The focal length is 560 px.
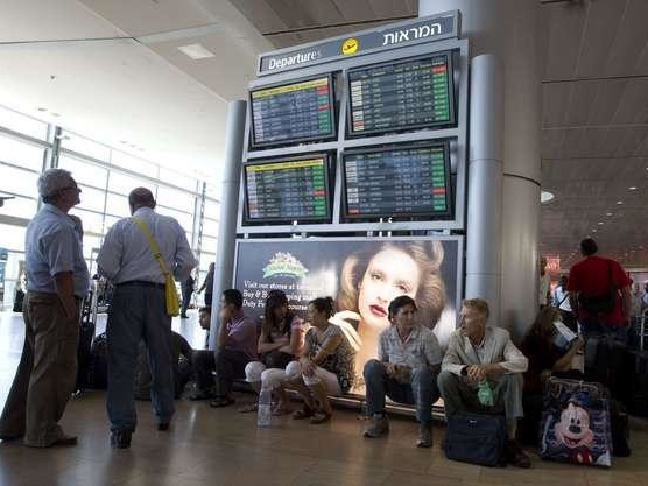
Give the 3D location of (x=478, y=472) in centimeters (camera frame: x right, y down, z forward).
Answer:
(92, 136, 328)

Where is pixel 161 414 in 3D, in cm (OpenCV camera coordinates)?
(-114, 120, 391)

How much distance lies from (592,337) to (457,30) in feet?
10.6

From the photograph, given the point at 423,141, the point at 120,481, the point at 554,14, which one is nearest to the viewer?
the point at 120,481

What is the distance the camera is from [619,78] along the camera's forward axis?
899cm

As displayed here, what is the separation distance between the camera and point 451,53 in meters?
4.65

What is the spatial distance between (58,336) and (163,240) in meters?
0.89

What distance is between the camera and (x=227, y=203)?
5891 mm

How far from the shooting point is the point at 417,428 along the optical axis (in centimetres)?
431

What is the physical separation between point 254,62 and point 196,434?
23.8 feet

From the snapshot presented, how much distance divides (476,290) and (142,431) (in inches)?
104

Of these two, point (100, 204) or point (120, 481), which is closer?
point (120, 481)

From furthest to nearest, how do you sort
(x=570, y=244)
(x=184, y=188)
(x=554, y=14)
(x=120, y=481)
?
(x=570, y=244) → (x=184, y=188) → (x=554, y=14) → (x=120, y=481)

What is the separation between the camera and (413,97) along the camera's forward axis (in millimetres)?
4858

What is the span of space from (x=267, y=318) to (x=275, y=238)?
0.90 m

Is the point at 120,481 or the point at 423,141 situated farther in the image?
the point at 423,141

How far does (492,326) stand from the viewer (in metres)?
3.94

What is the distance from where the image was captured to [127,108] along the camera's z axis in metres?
13.6

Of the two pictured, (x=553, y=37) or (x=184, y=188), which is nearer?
(x=553, y=37)

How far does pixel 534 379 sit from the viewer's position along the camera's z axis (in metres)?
4.20

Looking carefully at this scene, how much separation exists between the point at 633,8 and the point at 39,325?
7.44 m

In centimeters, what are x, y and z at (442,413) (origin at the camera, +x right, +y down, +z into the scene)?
(93, 134, 435)

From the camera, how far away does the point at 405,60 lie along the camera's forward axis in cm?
491
